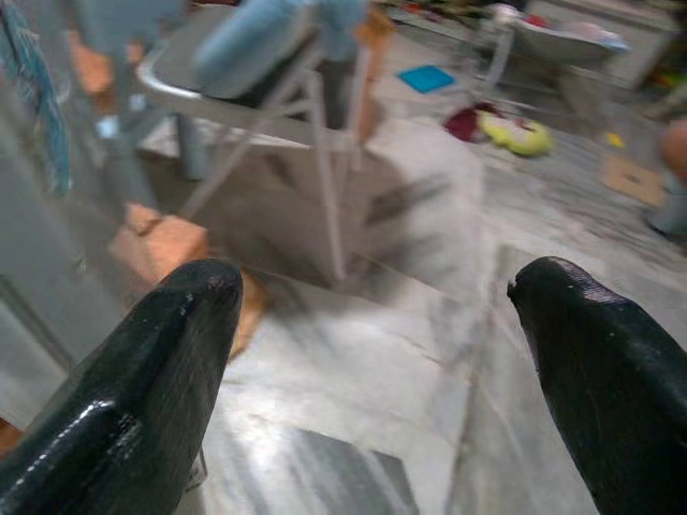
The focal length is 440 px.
i need the depth for the surface at (143, 326)
(A) 0.095 m
(B) 0.200 m
(C) 0.138 m
(D) 0.065 m
Answer: D
distance camera the surface at (362, 479)
(A) 0.497 m
(B) 1.169 m
(C) 0.763 m
Answer: C
how much farther is the surface at (439, 271) compared to the surface at (136, 145)
(A) 0.374 m
(B) 0.238 m
(C) 0.097 m
(D) 0.152 m
Answer: B
Does the surface at (471, 333) appear deeper in the image than the surface at (230, 28)?
(A) Yes
(B) No
Answer: A
Distance of the surface at (508, 499) from the lens?
(A) 0.103 m
(B) 0.780 m
(C) 0.202 m
(D) 0.397 m
Answer: B
For the log: distance between the surface at (508, 499) and the surface at (471, 333)?
(A) 0.332 m
(B) 0.155 m
Answer: A
